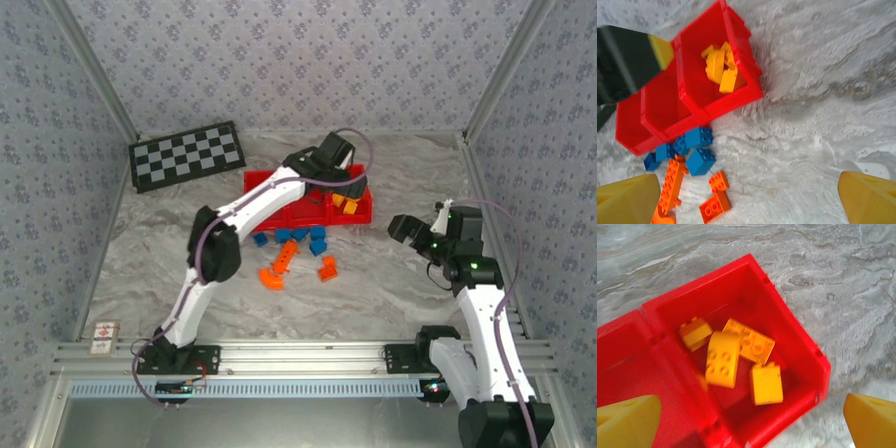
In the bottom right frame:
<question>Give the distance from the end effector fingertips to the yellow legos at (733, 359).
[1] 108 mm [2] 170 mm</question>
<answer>1</answer>
